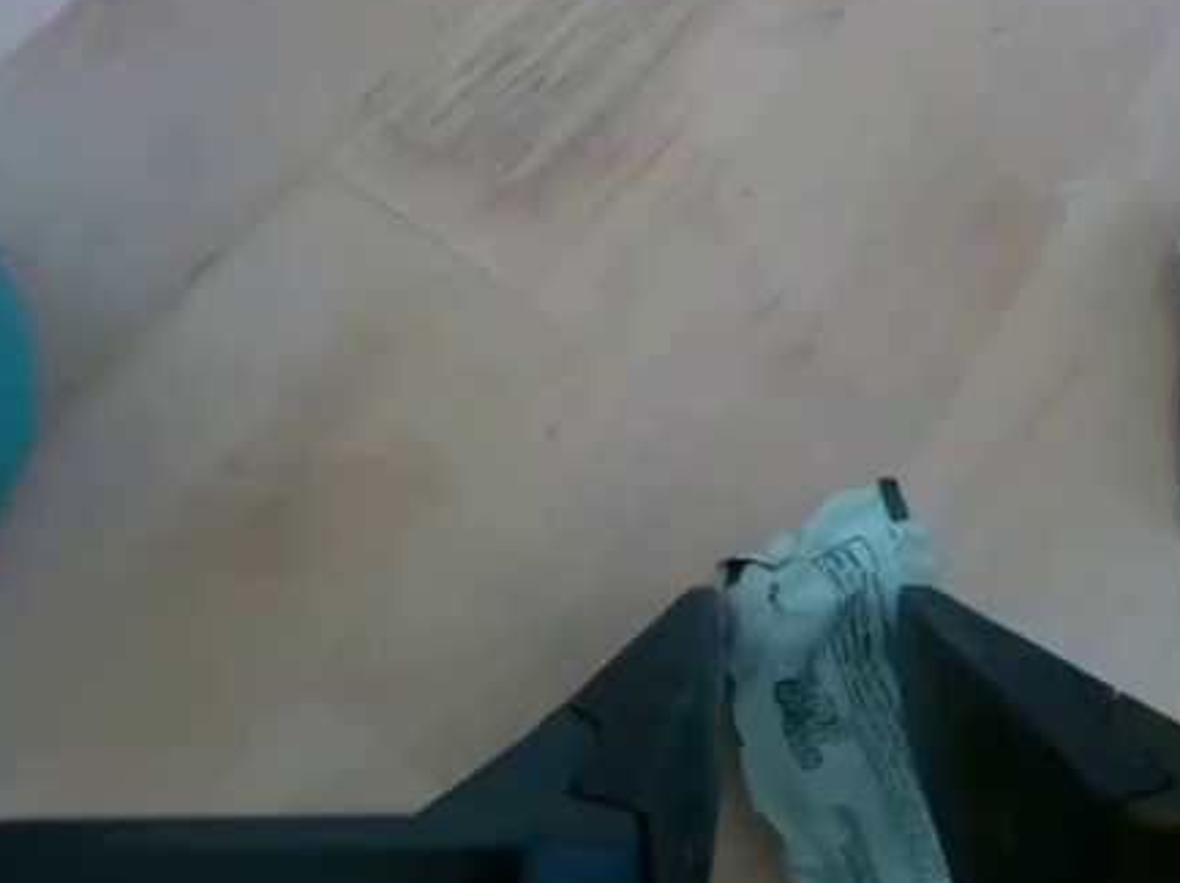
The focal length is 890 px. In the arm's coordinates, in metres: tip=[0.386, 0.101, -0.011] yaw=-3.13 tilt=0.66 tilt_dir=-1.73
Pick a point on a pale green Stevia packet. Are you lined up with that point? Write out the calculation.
Pale green Stevia packet: at (821, 677)
Going straight down, the gripper lands at: (802, 615)
Gap right in the image ≈ -0.001 m
Gap up in the image ≈ -0.008 m
Image right, in the arm's axes = (cos(yaw), sin(yaw)) = (cos(-3.13), sin(-3.13)) = (-1.000, -0.012)
Image up, in the arm's axes = (-sin(yaw), cos(yaw)) = (0.012, -1.000)
Move = gap right · image right + gap up · image up = -0.001 · (-1.000, -0.012) + (-0.008) · (0.012, -1.000) = (0.001, 0.008) m
New position = tip + move = (0.386, 0.101) + (0.001, 0.008) = (0.387, 0.109) m
Distance to move = √(0.001² + 0.008²) = 0.008 m
Lined up (within 0.02 m)? 0.008 < 0.02, so yes
